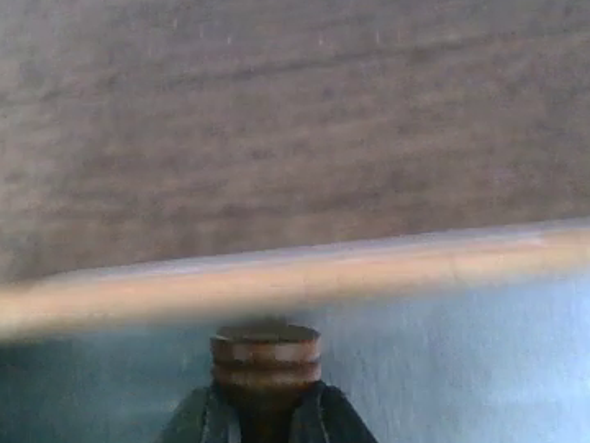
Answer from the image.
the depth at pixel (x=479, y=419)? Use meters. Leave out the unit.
0.107
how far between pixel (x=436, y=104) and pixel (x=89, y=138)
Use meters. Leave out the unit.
0.061
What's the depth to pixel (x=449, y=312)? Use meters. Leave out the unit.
0.107
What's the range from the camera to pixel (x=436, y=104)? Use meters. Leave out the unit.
0.109
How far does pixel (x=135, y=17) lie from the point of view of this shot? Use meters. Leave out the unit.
0.111
